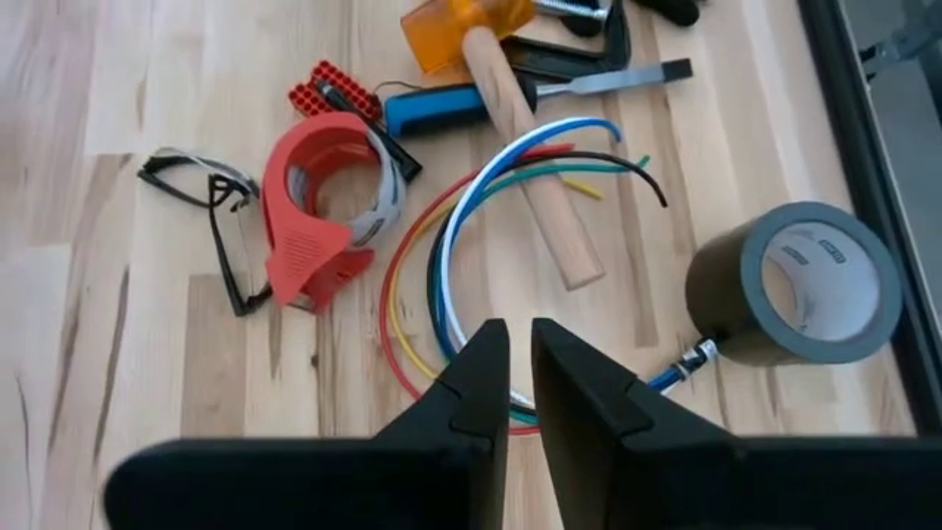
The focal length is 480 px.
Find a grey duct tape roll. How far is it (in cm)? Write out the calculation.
Location: (810, 242)
Opposite edges: (792, 204), (795, 361)
Size in the image = sqrt((795 - 792)^2 + (361 - 204)^2) = 157 px
Actual size: about 10.3 cm
Depth = focal length * actual size / size in the image = 480 * 10.3 / 157 = 31.5 cm
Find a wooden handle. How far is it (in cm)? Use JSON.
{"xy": [567, 240], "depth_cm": 30.3}
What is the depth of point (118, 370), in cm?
33.9
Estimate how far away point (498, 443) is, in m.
0.065
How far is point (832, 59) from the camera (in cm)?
42.2
